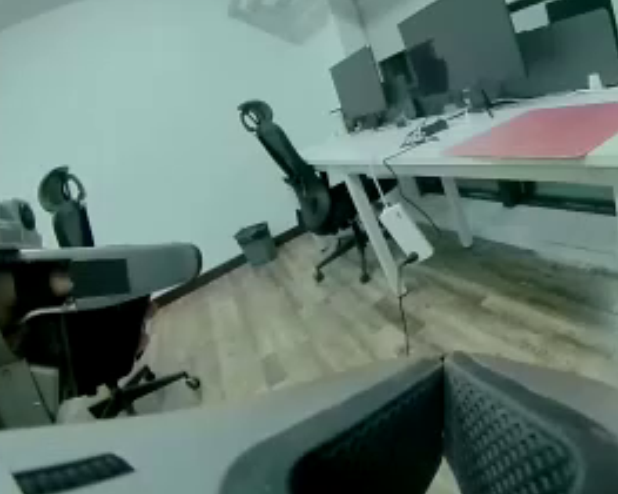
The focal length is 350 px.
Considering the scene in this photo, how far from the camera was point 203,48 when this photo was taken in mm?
2769

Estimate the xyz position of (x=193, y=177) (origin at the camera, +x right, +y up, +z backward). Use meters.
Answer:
(-0.937, 0.527, -2.981)

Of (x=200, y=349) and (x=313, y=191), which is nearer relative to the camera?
(x=313, y=191)

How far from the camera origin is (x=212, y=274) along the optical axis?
3.174 meters

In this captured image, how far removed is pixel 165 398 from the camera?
1.901 metres

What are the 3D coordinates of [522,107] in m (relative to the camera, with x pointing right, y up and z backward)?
(0.698, 0.468, -0.983)

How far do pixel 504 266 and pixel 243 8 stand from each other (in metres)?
2.845

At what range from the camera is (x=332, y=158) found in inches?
62.17

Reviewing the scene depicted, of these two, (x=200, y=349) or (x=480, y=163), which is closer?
(x=480, y=163)

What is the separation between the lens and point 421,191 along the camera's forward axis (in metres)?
2.563

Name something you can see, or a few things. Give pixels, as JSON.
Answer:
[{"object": "mat", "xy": [558, 128]}]

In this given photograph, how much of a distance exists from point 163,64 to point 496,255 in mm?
2814

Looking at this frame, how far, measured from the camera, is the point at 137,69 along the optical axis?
269.6 centimetres

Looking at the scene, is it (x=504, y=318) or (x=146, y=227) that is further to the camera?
(x=146, y=227)

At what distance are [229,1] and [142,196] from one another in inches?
64.21

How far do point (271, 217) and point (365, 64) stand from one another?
1.707 meters

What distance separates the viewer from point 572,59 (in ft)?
2.619

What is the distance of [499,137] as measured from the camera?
0.750 meters
